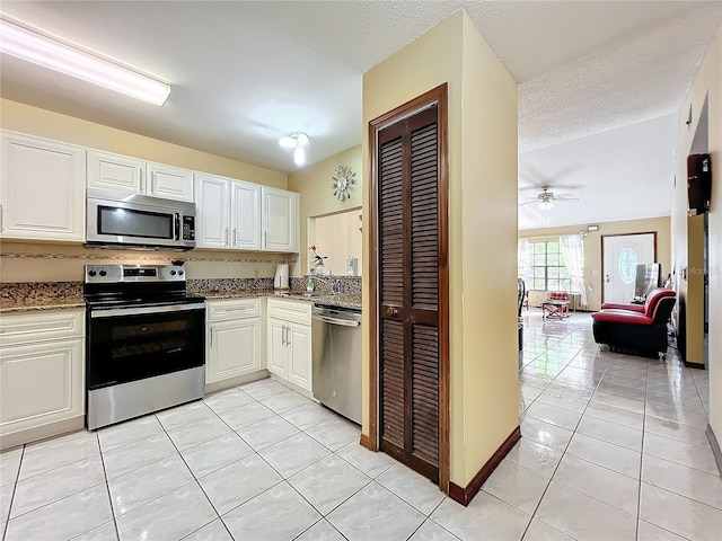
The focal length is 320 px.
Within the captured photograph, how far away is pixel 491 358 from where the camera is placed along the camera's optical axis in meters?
1.87

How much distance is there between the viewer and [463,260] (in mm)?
1610

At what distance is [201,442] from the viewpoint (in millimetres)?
2178

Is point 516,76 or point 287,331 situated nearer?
point 516,76

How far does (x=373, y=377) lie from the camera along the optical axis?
2062 mm

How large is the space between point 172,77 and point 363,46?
1.35m

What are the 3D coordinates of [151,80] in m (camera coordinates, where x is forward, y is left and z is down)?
(2.21, 1.46, -1.32)

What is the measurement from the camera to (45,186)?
7.92 feet

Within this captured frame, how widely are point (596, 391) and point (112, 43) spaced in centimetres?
458

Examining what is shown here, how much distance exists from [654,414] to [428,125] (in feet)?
9.33

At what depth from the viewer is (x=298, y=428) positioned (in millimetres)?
2355

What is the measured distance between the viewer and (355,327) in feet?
7.59

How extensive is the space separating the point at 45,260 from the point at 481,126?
3481 millimetres

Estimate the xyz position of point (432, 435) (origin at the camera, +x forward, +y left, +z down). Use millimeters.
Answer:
(1763, -398, 919)

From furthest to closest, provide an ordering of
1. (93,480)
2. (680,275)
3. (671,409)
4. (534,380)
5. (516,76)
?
(680,275), (534,380), (671,409), (516,76), (93,480)

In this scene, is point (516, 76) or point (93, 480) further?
point (516, 76)

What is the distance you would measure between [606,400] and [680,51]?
8.68ft

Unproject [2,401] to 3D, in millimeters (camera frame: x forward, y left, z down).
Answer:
(2074, 2343, 860)

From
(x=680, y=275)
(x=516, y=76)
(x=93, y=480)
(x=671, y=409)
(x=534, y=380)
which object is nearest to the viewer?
(x=93, y=480)

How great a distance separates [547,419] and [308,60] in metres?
3.09

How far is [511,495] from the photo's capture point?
164cm

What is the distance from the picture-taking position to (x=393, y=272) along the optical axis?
1978mm

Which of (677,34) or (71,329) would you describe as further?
(71,329)
